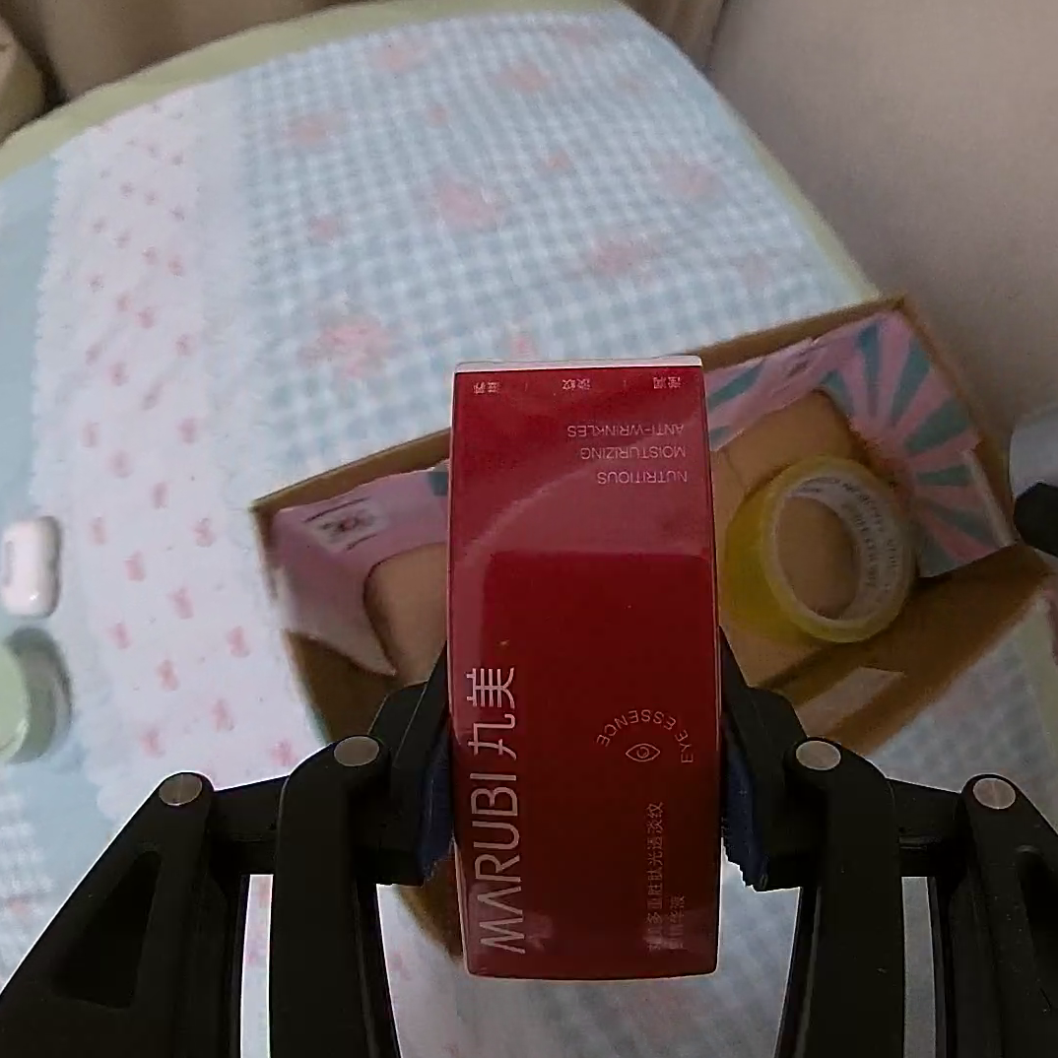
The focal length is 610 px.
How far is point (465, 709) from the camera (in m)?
0.086
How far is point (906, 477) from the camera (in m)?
0.289
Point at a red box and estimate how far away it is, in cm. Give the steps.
Pixel: (580, 548)
Opposite edges: (450, 675), (717, 665)
Apparent size = √((717 − 450)² + (675 − 665)²) = 267 px
Real size ≈ 4.1 cm
Distance = focal length × real size / apparent size = 610 × 4.1 / 267 = 9.4 cm
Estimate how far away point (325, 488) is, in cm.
18.5
